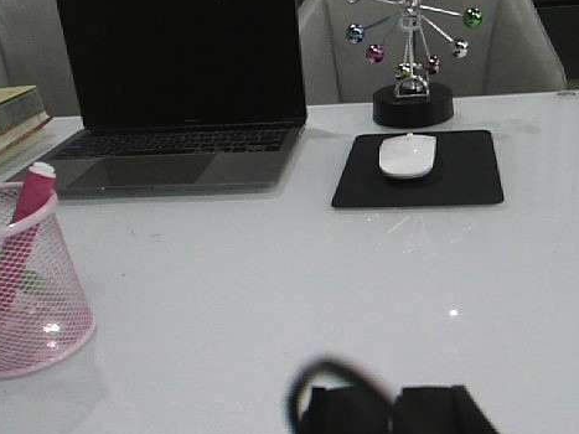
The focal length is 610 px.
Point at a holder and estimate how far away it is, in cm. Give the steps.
Position in the image: (40, 319)
Edges: (40, 208), (40, 368)
Apparent span = 368 - 208 = 160 px
Real span ≈ 10.5 cm
Depth = focal length · real span / apparent span = 610 · 10.5 / 160 = 40.0 cm
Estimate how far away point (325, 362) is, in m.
0.39
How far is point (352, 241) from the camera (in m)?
0.53
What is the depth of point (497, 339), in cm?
39.8
